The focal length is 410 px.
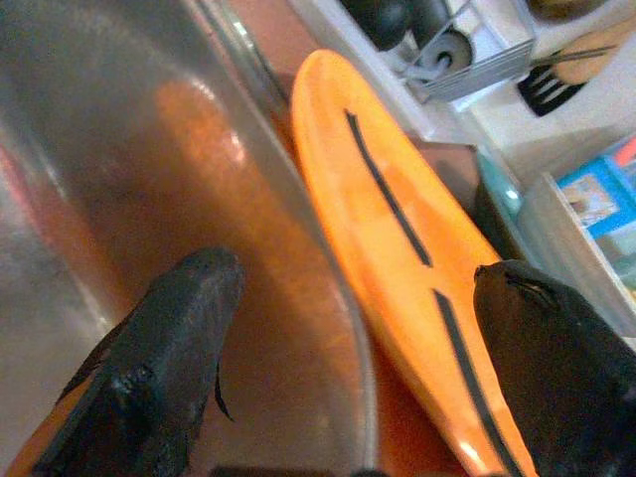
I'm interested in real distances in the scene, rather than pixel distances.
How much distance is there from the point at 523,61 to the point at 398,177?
0.27 m

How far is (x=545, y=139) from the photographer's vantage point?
2.212ft

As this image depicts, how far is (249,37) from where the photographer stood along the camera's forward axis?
190 mm

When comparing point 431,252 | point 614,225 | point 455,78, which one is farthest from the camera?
point 614,225

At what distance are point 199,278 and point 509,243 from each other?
305 millimetres

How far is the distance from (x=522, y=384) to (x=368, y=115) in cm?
18.9

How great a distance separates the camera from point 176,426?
0.07 metres

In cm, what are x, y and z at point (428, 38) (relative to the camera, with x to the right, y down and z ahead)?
(11.6, -21.7, 42.9)

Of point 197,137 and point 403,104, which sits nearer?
point 197,137

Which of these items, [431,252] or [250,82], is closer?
[250,82]

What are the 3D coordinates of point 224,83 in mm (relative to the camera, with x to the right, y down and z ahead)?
(-42, -68, 173)

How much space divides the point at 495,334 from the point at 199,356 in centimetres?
6.5

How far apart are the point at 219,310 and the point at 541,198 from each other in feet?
1.16

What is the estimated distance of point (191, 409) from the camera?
70 mm

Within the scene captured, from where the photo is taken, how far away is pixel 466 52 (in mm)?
435

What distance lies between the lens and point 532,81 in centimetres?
64.8

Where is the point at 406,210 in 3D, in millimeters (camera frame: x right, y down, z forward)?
(50, -17, 235)

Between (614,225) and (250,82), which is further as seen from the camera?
(614,225)

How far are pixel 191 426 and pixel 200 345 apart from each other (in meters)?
0.01

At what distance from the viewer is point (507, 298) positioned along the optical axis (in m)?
0.09

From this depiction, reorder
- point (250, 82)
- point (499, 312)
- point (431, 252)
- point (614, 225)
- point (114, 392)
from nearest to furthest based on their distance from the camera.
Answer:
point (114, 392)
point (499, 312)
point (250, 82)
point (431, 252)
point (614, 225)

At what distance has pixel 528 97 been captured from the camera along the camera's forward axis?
664 mm

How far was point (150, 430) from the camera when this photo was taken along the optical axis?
0.06m
